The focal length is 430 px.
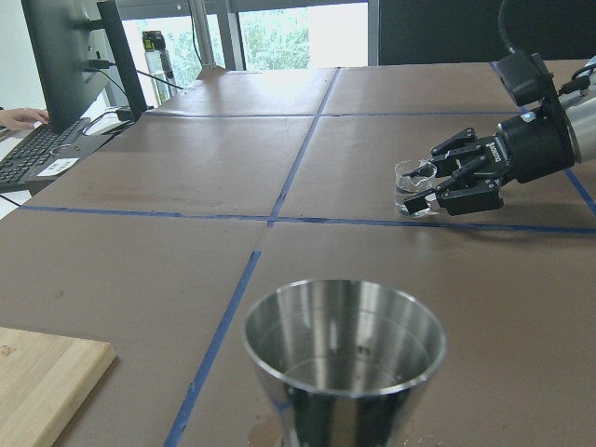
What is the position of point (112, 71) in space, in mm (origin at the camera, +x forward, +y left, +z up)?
(1068, 460, 382)

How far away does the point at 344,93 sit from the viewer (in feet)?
3.322

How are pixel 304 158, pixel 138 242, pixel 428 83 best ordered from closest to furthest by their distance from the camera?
1. pixel 138 242
2. pixel 304 158
3. pixel 428 83

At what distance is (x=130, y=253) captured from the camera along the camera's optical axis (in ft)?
1.740

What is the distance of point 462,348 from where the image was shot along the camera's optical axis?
369mm

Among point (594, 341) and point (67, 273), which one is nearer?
point (594, 341)

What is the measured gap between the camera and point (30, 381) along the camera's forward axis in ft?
1.161

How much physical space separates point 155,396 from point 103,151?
60.0 centimetres

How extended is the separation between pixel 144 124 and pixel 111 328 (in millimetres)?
625

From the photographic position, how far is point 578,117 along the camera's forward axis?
0.425m

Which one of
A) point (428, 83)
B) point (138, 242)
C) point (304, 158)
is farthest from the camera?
point (428, 83)

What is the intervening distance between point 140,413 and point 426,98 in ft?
2.718

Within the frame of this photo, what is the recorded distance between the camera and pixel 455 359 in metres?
0.360

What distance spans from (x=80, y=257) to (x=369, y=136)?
1.662 ft

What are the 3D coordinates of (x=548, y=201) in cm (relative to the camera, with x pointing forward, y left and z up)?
(55.0, -31.7, 3.1)

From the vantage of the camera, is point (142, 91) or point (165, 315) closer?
point (165, 315)

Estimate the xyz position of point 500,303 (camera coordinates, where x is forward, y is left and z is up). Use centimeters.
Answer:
(41.0, -19.1, -7.3)

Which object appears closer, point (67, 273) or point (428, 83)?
point (67, 273)

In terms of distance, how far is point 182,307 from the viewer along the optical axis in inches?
17.36

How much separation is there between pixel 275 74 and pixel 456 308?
3.200 ft

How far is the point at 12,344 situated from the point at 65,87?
0.611 meters

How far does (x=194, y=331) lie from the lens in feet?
1.349

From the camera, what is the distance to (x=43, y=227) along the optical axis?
1.965 ft
